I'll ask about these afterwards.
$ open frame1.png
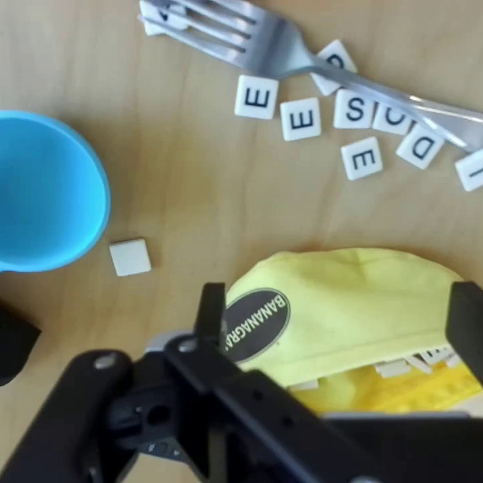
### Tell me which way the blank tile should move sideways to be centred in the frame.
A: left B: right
B

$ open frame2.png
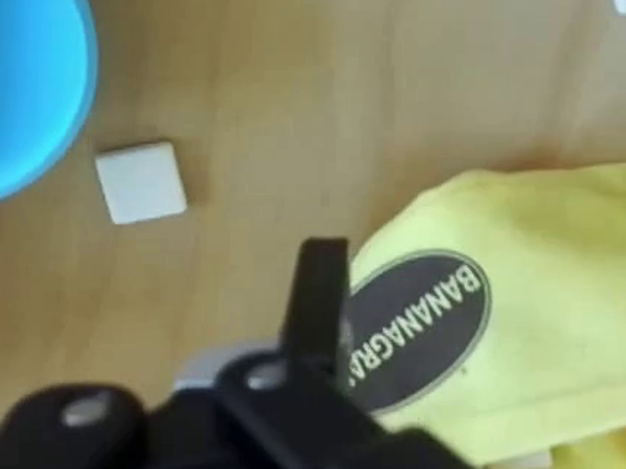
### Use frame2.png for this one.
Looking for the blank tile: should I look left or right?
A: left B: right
A

